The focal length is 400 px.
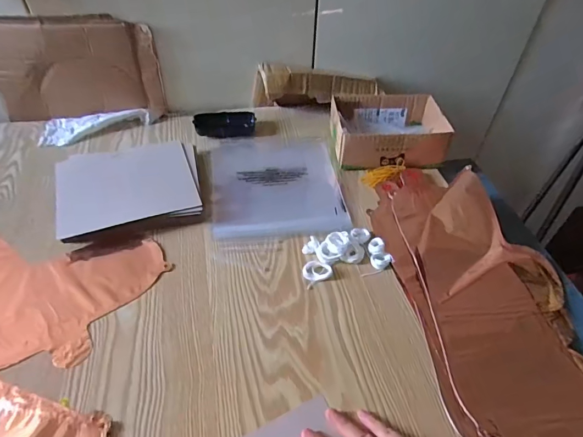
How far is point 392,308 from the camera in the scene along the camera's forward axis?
495mm

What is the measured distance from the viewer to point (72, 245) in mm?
554

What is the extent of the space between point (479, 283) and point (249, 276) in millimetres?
301

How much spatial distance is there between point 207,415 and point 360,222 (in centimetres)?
33.1

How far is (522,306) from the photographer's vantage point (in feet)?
1.666

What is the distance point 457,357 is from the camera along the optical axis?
0.452m

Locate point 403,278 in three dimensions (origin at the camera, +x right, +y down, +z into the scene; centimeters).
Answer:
(14.8, 7.9, 52.5)

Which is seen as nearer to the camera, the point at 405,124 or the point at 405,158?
the point at 405,158

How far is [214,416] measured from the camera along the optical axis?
40.3 cm

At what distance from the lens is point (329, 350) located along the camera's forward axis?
0.452 m

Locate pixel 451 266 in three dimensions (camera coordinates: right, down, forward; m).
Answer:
(0.211, 0.064, 0.525)

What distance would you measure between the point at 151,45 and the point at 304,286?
0.510 meters

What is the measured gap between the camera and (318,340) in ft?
1.510

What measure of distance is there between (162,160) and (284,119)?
257 mm

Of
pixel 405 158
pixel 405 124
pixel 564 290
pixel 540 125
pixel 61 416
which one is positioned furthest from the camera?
pixel 540 125

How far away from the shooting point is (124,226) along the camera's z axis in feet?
1.903

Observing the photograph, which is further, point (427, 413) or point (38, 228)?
point (38, 228)

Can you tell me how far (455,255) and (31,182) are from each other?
0.658 m

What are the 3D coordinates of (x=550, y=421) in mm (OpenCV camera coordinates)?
(264, 207, 405)

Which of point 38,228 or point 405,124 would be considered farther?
point 405,124

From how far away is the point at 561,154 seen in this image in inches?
42.67

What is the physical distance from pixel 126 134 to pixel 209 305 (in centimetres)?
42.0

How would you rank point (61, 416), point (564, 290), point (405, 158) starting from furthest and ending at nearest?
point (405, 158)
point (564, 290)
point (61, 416)
